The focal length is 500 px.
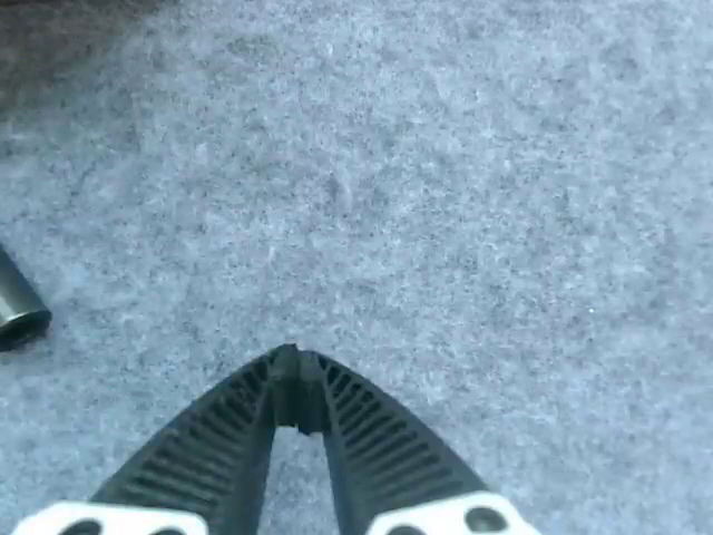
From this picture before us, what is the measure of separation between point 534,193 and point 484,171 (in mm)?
18

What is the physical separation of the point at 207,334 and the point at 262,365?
0.05m

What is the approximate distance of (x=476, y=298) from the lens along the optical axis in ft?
0.53

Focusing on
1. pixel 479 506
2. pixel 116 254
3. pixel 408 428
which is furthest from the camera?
pixel 116 254

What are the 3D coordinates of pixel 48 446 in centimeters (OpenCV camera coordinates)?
(-9.5, 5.4, 15.1)

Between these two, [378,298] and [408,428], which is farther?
[378,298]

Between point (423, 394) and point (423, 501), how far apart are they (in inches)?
3.03

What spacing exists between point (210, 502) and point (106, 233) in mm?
110

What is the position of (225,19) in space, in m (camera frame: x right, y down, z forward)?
(-0.047, -0.084, 0.170)

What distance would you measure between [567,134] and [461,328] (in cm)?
7.3

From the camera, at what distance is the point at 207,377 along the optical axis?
0.15m

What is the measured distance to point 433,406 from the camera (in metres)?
0.16

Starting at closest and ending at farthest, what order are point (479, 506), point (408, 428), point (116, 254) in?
1. point (479, 506)
2. point (408, 428)
3. point (116, 254)

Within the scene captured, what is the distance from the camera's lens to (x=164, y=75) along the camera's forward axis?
0.552 feet

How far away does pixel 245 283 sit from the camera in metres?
0.16

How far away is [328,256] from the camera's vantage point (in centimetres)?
16.1

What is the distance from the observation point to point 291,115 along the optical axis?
0.17m

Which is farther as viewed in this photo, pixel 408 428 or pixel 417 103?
pixel 417 103

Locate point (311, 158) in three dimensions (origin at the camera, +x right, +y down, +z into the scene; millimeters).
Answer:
(-17, -36, 165)

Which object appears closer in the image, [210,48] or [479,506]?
[479,506]

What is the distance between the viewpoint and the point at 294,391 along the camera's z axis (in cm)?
11.5

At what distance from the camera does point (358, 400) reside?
0.11 m

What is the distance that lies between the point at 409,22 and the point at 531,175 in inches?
2.61
